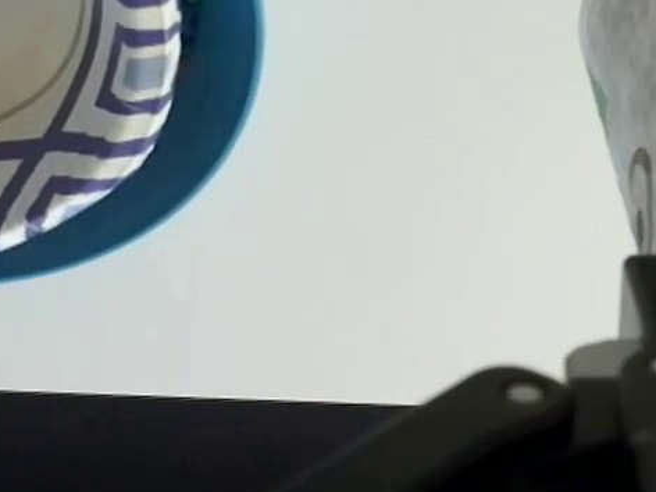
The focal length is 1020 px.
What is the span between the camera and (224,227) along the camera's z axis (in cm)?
41.1

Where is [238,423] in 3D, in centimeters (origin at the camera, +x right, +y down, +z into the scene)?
(-4.5, 9.3, 54.9)

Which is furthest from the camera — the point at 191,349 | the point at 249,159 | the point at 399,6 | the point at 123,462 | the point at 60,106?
the point at 123,462

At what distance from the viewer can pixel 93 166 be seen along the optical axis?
0.921 ft

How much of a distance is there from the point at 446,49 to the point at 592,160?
9.0cm

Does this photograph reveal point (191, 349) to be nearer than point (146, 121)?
No

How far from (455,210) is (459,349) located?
0.291 ft

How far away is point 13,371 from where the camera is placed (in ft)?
1.464

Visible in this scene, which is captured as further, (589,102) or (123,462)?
(123,462)

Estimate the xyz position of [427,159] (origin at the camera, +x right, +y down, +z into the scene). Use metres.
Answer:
(0.040, -0.035, 0.404)

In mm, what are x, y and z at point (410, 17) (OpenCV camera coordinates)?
(29, -81, 359)

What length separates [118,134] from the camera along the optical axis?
0.275 metres

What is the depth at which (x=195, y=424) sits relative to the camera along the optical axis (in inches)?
22.12

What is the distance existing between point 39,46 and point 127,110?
4.1 centimetres

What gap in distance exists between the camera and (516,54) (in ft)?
1.235

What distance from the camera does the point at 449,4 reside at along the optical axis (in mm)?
358

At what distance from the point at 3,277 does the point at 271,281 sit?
131 millimetres

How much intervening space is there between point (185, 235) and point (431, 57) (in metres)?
0.120

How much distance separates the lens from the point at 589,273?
1.520ft

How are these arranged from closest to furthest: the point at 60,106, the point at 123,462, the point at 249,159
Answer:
1. the point at 60,106
2. the point at 249,159
3. the point at 123,462

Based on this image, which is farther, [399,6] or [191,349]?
[191,349]

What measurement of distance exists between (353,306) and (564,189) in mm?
106

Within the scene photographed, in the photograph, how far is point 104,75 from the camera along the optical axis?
10.89 inches
